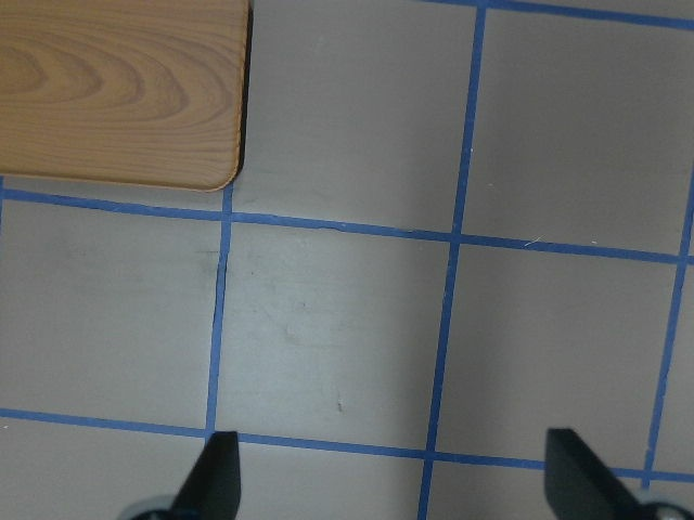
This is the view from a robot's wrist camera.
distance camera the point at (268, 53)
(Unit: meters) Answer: 0.510 m
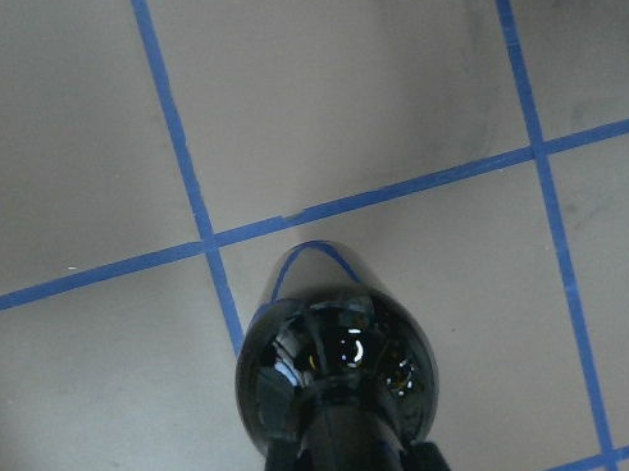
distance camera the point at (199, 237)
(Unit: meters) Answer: 0.414 m
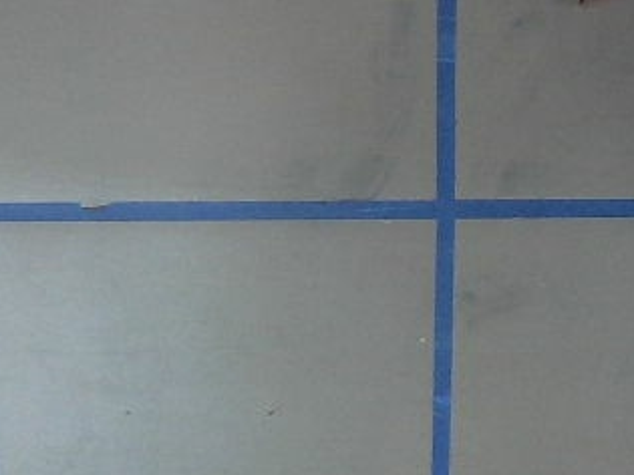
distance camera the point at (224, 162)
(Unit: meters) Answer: 0.487 m
